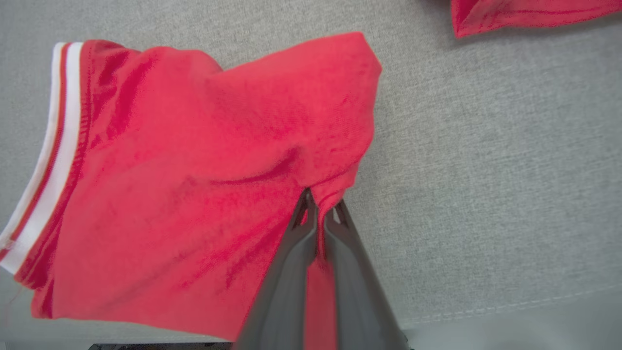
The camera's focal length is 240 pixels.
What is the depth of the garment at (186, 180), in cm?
16.8
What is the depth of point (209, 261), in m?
0.155
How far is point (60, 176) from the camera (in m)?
0.183
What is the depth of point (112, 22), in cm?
18.0
